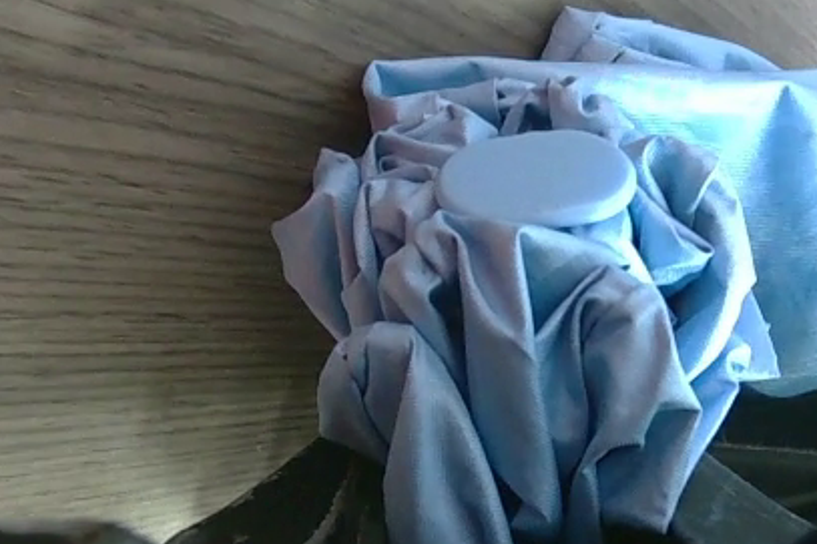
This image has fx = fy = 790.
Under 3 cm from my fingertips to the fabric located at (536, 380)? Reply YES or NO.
NO
